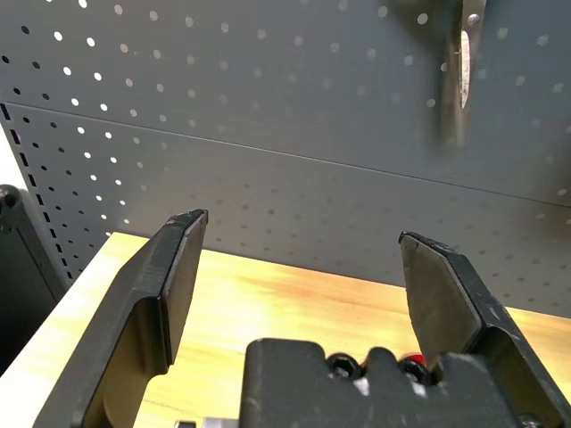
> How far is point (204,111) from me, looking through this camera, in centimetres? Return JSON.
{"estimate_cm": 25.0}
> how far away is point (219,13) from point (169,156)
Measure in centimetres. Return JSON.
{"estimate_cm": 11.2}
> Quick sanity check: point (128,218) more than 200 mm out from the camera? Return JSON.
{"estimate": true}
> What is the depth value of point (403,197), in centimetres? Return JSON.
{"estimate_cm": 27.3}
